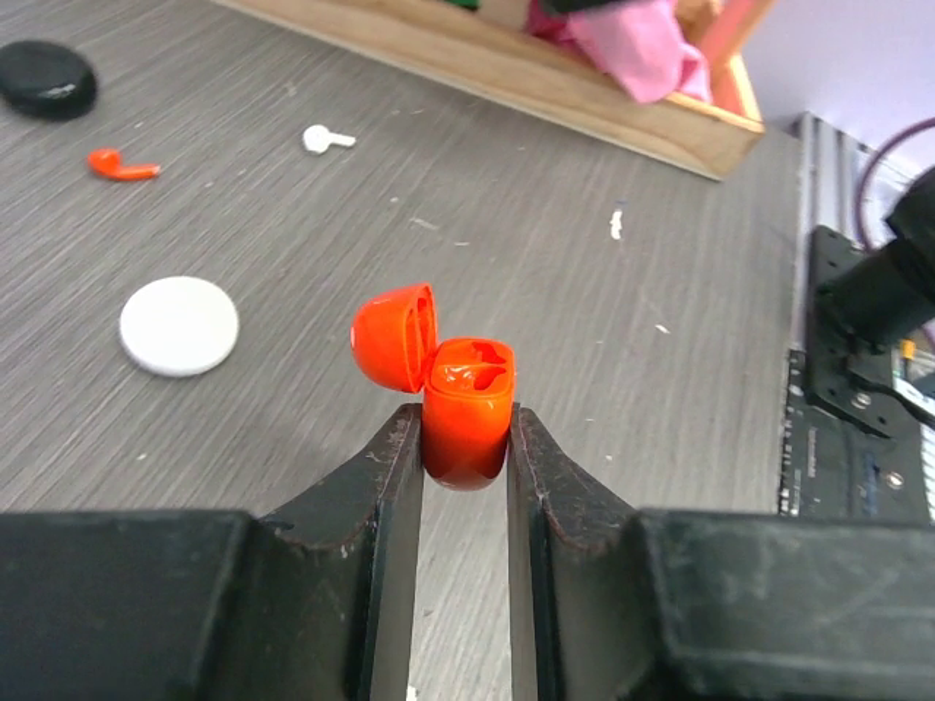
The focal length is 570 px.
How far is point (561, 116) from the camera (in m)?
0.458
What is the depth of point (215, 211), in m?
0.315
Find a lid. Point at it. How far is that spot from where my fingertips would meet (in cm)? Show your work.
Where the fingertips would meet: pixel (459, 417), depth ≈ 14.9 cm
Lid: pixel (395, 332), depth ≈ 12.4 cm
Forward = object depth − fingertip depth = 12.4 − 14.9 = -2.5 cm
Right of the fingertips ≈ -1.3 cm
Down from the fingertips ≈ -2.1 cm
Distance = √(forward² + right² + down²) = √((-2.5)² + (-1.3)² + (-2.1)²) = 3.5 cm
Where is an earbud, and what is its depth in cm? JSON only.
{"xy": [105, 161], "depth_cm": 29.8}
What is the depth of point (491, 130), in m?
0.431
